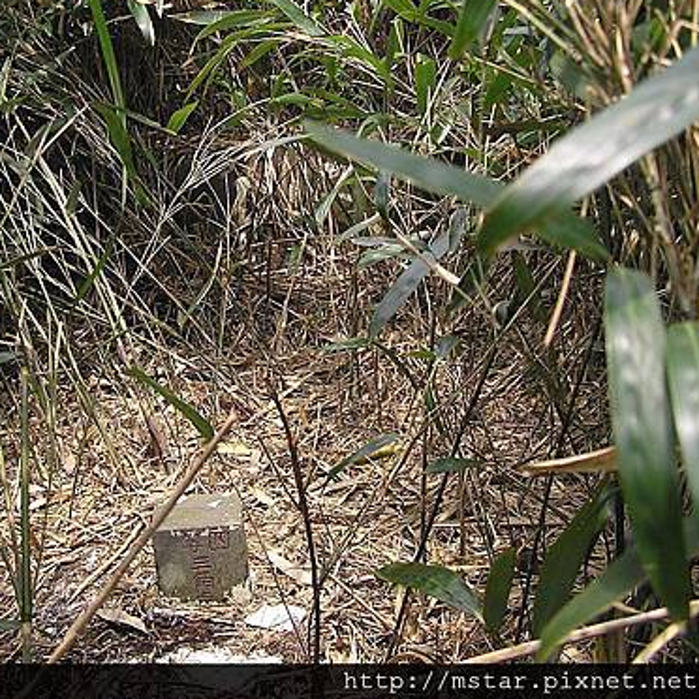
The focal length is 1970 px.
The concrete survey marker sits 9 feet from the camera.
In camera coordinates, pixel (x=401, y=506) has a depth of 10 feet.
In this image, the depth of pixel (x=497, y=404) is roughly 11 feet.
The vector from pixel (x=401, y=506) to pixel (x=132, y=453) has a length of 2 feet.
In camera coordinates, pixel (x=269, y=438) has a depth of 11 feet.
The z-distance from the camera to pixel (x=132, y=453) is 11 feet.
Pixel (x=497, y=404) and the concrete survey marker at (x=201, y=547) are 2 feet apart.
